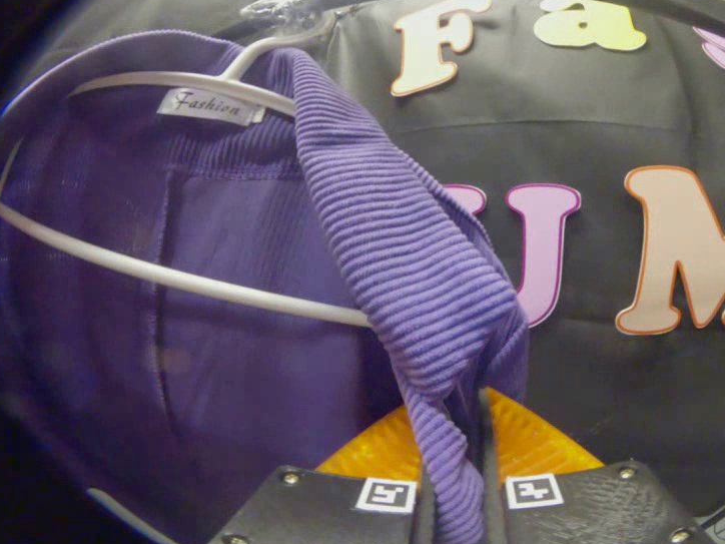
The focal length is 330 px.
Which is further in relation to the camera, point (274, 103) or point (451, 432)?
point (274, 103)

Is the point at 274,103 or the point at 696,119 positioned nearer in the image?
the point at 274,103

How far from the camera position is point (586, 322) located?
41.0 centimetres

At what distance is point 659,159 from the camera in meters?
0.293

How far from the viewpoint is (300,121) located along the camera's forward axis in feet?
0.358

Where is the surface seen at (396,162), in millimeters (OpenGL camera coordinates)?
(11, 46, -114)

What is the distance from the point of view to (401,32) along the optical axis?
0.617m

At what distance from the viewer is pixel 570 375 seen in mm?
428

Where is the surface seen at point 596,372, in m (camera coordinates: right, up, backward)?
(0.371, -0.200, -0.398)

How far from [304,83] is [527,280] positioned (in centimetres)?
47.6

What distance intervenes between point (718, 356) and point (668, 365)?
0.344ft

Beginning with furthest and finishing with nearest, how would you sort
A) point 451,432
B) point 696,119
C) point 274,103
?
point 696,119 → point 274,103 → point 451,432

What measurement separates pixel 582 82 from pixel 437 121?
29.4 cm

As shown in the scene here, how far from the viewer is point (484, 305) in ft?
0.319

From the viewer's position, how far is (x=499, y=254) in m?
0.497

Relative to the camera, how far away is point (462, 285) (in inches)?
3.90

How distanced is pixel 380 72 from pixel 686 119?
2.251 feet

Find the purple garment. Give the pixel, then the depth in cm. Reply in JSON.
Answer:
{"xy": [413, 262], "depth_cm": 10.0}
